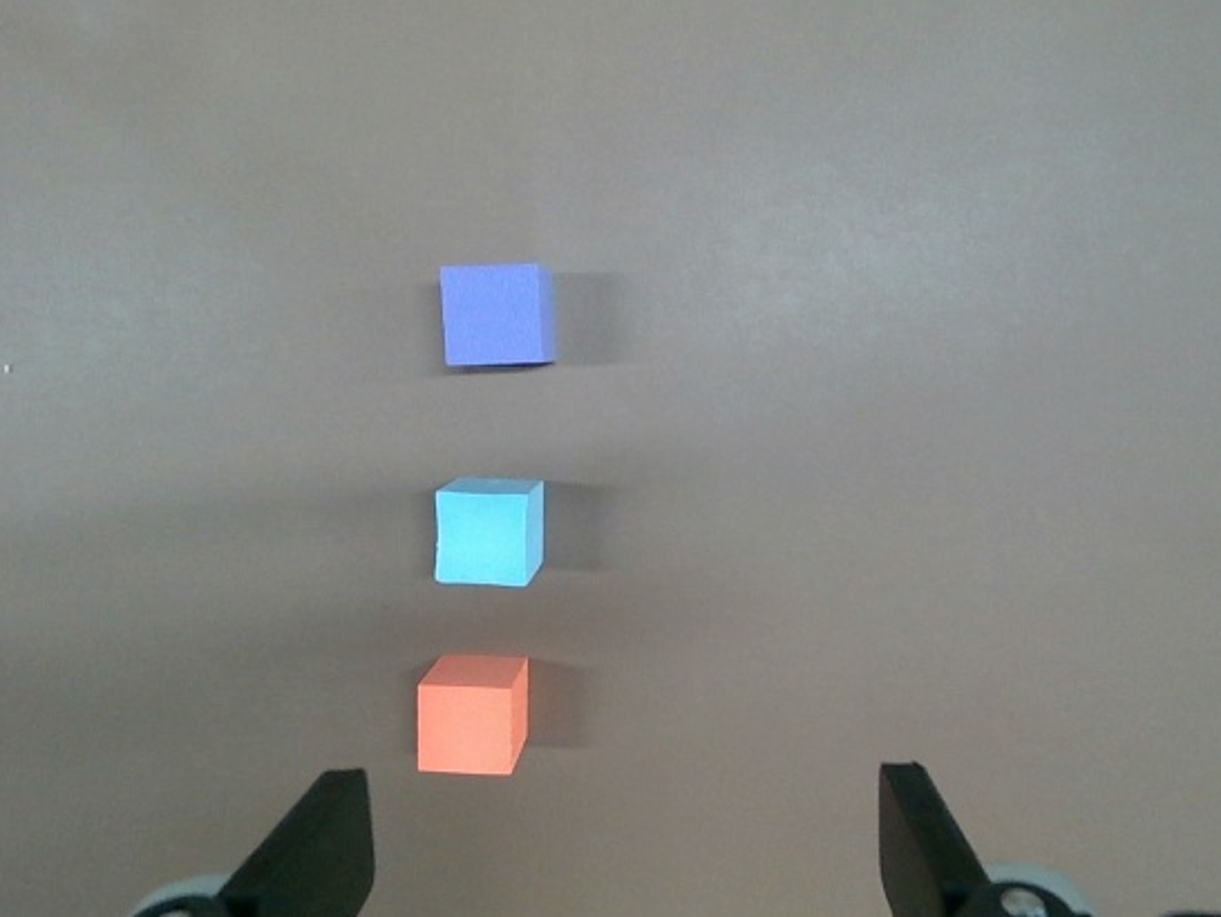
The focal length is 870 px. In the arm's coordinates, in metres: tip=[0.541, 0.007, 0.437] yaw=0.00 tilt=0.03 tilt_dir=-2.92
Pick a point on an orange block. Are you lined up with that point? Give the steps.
Orange block: pixel (472, 716)
Where the gripper would land: (678, 476)
Error right in the image ≈ -0.134 m
Error up in the image ≈ -0.148 m
Image right, in the arm's axes = (cos(yaw), sin(yaw)) = (cos(0.00), sin(0.00)) = (1.000, 0.000)
Image up, in the arm's axes = (-sin(yaw), cos(yaw)) = (0.000, 1.000)
Move = error right * image right + error up * image up = -0.134 * (1.000, 0.000) + (-0.148) * (0.000, 1.000) = (-0.134, -0.148) m
Goal = tip + move = (0.541, 0.007) + (-0.134, -0.148) = (0.407, -0.141) m
Length of the move = sqrt((-0.134)^2 + (-0.148)^2) = 0.200 m
Lined up (within 0.02 m)? 0.200 >= 0.02, so no
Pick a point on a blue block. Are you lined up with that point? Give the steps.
Blue block: pixel (490, 535)
Where the gripper would land: (678, 476)
Error right in the image ≈ -0.115 m
Error up in the image ≈ -0.027 m
Image right, in the arm's axes = (cos(yaw), sin(yaw)) = (cos(0.00), sin(0.00)) = (1.000, 0.000)
Image up, in the arm's axes = (-sin(yaw), cos(yaw)) = (0.000, 1.000)
Move = error right * image right + error up * image up = -0.115 * (1.000, 0.000) + (-0.027) * (0.000, 1.000) = (-0.115, -0.027) m
Goal = tip + move = (0.541, 0.007) + (-0.115, -0.027) = (0.426, -0.020) m
Length of the move = sqrt((-0.115)^2 + (-0.027)^2) = 0.118 m
Lined up (within 0.02 m)? 0.118 >= 0.02, so no
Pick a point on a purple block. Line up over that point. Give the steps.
Purple block: pixel (497, 314)
Where the gripper would land: (678, 476)
Error right in the image ≈ -0.107 m
Error up in the image ≈ 0.108 m
Image right, in the arm's axes = (cos(yaw), sin(yaw)) = (cos(0.00), sin(0.00)) = (1.000, 0.000)
Image up, in the arm's axes = (-sin(yaw), cos(yaw)) = (0.000, 1.000)
Move = error right * image right + error up * image up = -0.107 * (1.000, 0.000) + 0.108 * (0.000, 1.000) = (-0.107, 0.108) m
Goal = tip + move = (0.541, 0.007) + (-0.107, 0.108) = (0.434, 0.115) m
Length of the move = sqrt((-0.107)^2 + 0.108^2) = 0.152 m
Lined up already (within 0.02 m)? 0.152 >= 0.02, so no
